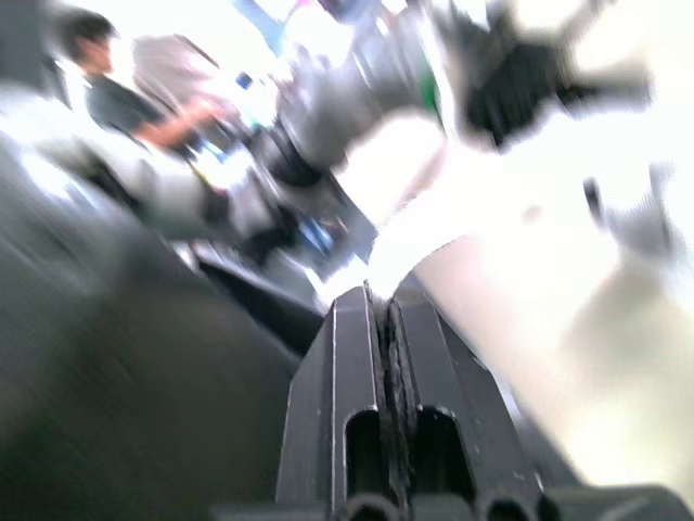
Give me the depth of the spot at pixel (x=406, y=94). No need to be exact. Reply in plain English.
It's roughly 10 in from the lens.
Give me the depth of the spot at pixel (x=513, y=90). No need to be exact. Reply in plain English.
It's roughly 7 in from the lens.
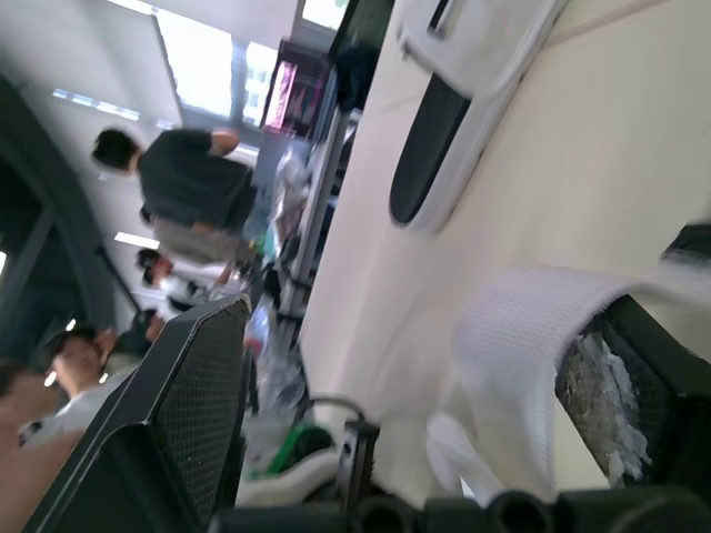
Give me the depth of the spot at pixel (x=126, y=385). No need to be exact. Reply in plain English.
It's roughly 3 in from the lens.
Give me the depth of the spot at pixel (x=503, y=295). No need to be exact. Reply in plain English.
It's roughly 4 in from the lens.
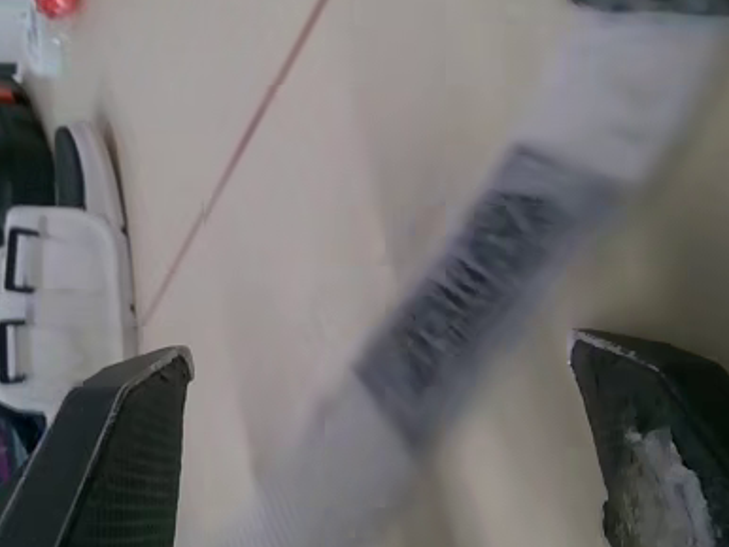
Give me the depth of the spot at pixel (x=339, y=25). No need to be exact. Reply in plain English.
It's roughly 6 in from the lens.
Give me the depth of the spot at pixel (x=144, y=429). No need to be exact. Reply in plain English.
It's roughly 3 in from the lens.
